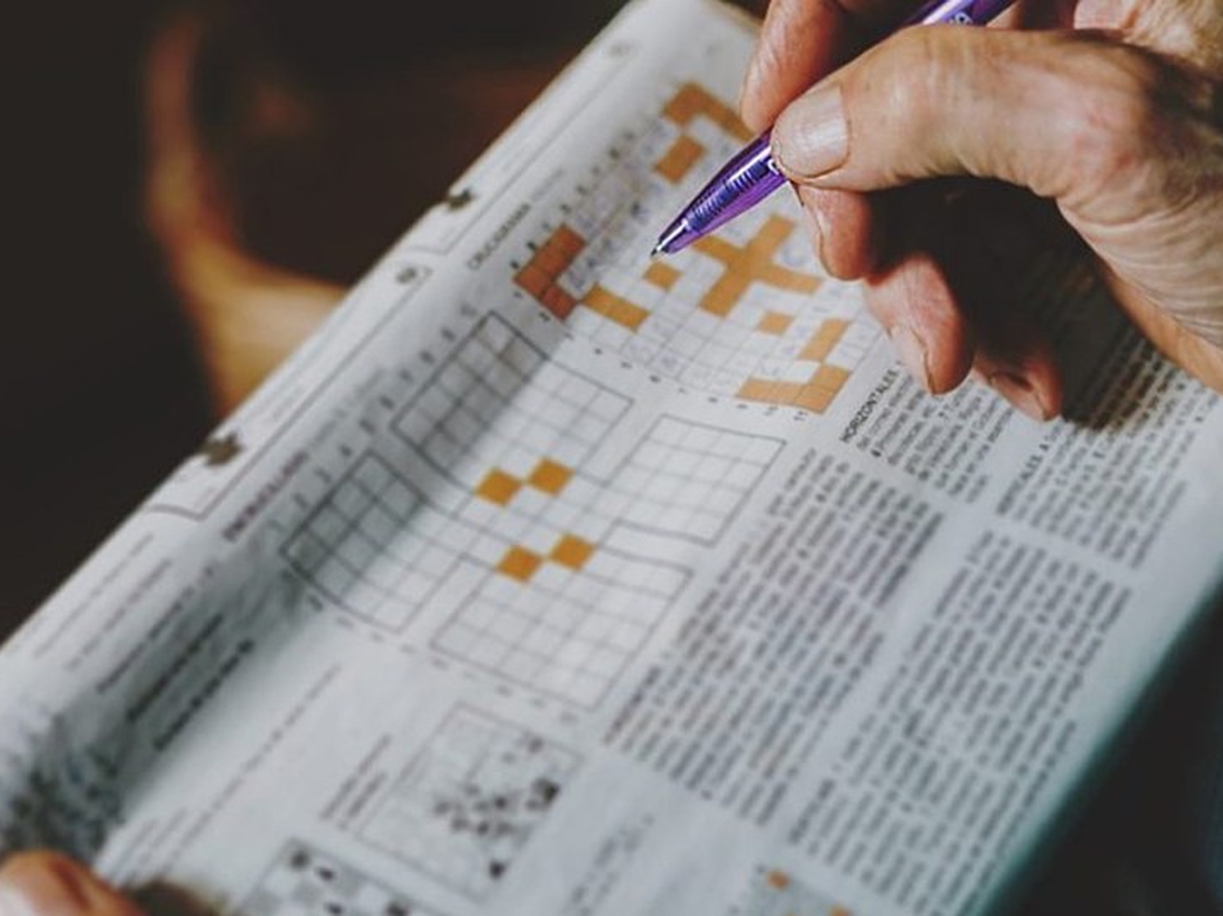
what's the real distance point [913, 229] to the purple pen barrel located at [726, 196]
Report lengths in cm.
They're about 3.4 cm apart.
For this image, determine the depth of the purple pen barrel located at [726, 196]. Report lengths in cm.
About 45.7 cm.
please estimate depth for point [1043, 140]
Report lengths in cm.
Looks like 40.6 cm.
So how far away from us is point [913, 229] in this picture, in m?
0.454 m or so.
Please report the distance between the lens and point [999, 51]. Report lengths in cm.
The camera is 40.4 cm from point [999, 51].
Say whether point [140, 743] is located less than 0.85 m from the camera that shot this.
yes
